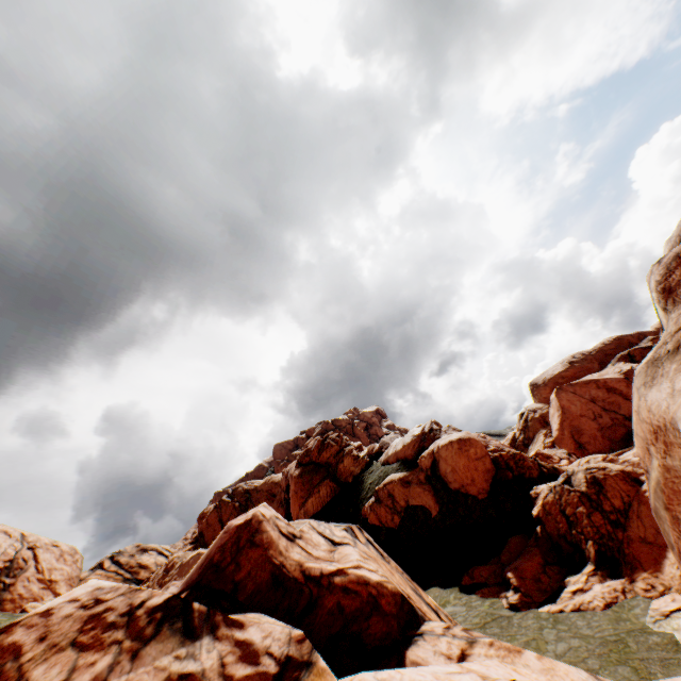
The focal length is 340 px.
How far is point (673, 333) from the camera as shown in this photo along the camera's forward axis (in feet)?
27.3

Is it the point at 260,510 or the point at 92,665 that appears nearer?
the point at 92,665

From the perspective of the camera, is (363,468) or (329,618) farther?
(363,468)

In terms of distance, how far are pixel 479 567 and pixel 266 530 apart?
18.2 metres

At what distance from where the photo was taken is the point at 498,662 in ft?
21.8

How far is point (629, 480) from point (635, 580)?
5.76 meters

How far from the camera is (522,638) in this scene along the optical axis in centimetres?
1527

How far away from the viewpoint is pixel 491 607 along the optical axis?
739 inches

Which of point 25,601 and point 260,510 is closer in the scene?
point 260,510

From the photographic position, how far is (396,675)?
5633 mm

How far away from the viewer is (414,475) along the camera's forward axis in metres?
32.6

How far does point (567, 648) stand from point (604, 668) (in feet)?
5.60

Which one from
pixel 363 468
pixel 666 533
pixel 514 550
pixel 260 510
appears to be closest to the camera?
pixel 666 533

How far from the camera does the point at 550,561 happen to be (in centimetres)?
2031

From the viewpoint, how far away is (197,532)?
64188 mm

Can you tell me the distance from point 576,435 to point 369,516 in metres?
33.5

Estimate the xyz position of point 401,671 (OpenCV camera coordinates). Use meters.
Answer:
(1.03, 5.60, 5.75)

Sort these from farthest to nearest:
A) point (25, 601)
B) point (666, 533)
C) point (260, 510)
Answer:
point (25, 601) > point (260, 510) > point (666, 533)

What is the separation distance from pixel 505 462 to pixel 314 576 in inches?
910

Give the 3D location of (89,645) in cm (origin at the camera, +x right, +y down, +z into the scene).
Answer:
(-515, 627, 700)

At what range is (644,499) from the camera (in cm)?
1873

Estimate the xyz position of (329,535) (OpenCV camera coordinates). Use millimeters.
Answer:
(-474, 8288, 14453)

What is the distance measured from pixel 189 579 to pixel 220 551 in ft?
3.91
